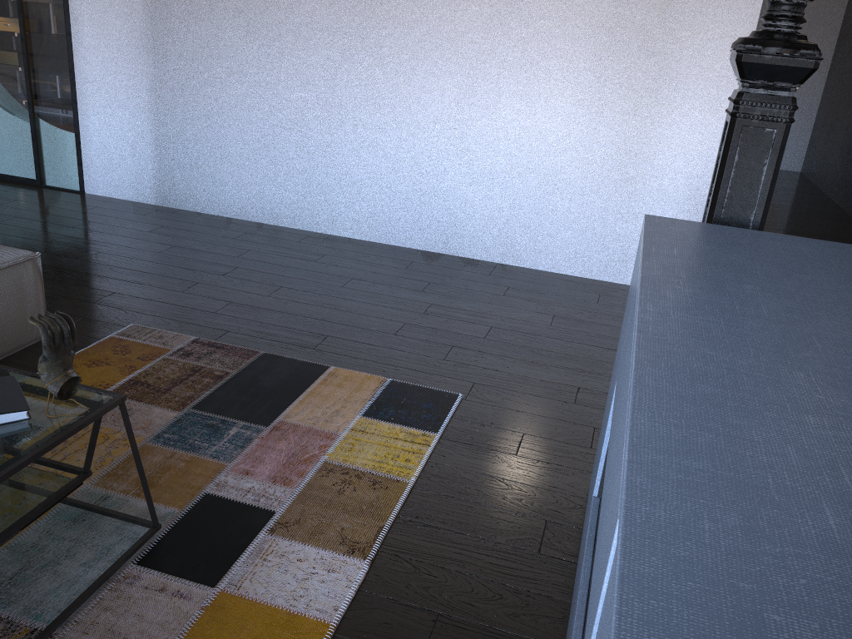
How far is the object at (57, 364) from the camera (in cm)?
156.7
